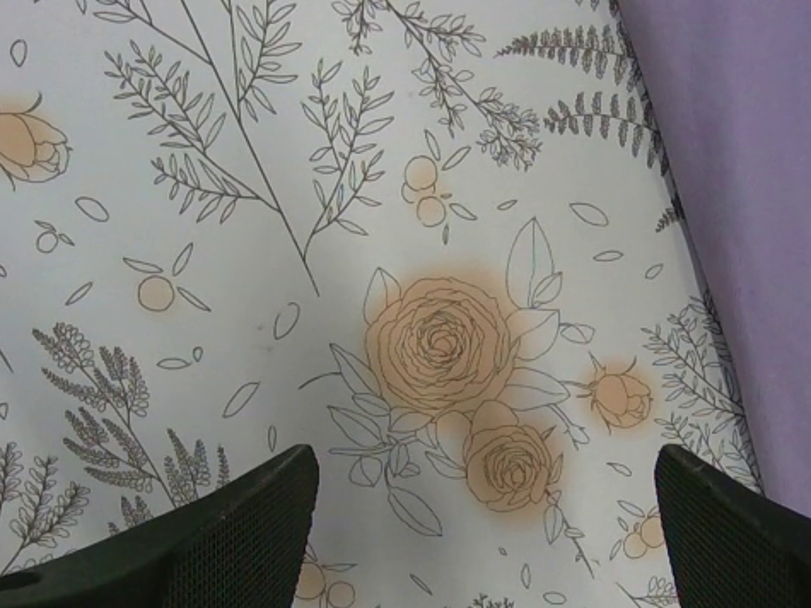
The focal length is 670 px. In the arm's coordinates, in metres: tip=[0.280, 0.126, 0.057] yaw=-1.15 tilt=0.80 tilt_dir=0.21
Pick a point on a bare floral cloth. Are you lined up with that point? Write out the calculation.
Bare floral cloth: pixel (337, 204)
Going straight down, the gripper lands at: (453, 424)
Gap right in the image ≈ -0.032 m
Gap up in the image ≈ 0.061 m
Image right, in the arm's axes = (cos(yaw), sin(yaw)) = (cos(-1.15), sin(-1.15)) = (0.408, -0.913)
Image up, in the arm's axes = (-sin(yaw), cos(yaw)) = (0.913, 0.408)
Move = gap right × image right + gap up × image up = -0.032 × (0.408, -0.913) + 0.061 × (0.913, 0.408) = (0.043, 0.054) m
Target = tip + move = (0.280, 0.126) + (0.043, 0.054) = (0.323, 0.180) m
Distance to move = √(0.043² + 0.054²) = 0.069 m
Lined up (within 0.02 m)? 0.069 ≥ 0.02, so no
